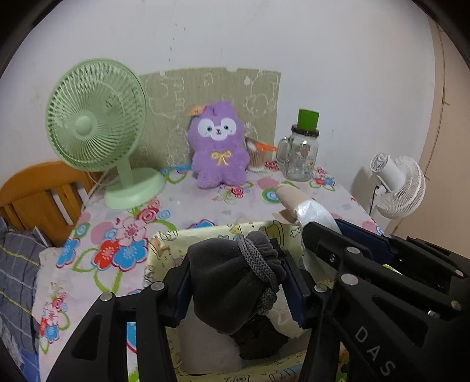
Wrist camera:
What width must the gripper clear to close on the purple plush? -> 11.8 cm
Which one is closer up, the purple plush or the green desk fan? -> the green desk fan
